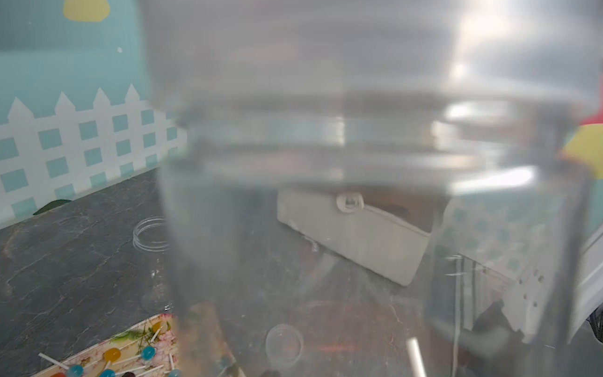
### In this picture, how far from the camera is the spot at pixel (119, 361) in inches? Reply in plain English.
15.8 inches or so.

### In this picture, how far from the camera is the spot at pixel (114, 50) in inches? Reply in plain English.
26.5 inches or so.

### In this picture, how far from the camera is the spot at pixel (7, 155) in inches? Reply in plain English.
23.0 inches or so.

